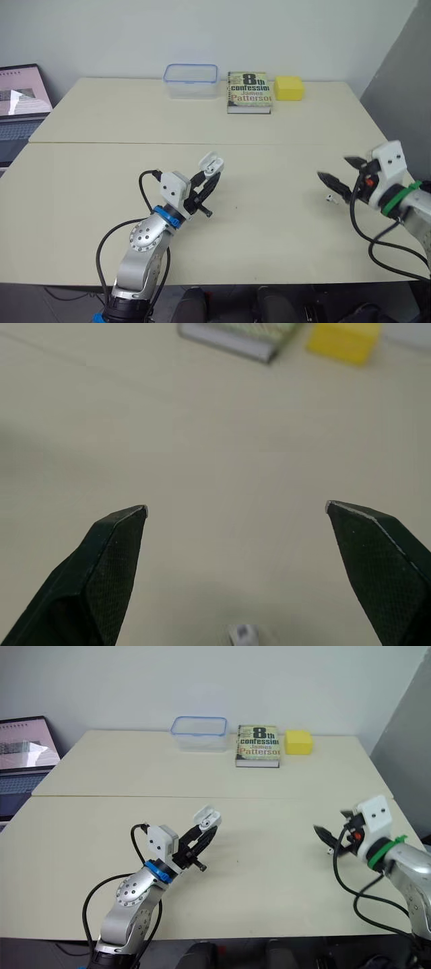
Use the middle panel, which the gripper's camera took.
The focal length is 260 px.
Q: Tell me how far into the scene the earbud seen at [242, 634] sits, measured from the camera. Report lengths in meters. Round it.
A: Depth: 0.13 meters.
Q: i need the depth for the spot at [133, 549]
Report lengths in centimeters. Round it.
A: Somewhere near 9 centimeters.
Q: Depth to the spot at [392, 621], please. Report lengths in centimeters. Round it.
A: 7 centimeters or so.
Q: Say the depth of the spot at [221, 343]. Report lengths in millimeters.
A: About 427 millimeters from the camera.
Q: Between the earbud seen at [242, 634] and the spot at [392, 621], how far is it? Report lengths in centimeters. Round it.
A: Around 9 centimeters, point to point.
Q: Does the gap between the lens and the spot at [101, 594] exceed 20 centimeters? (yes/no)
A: No.
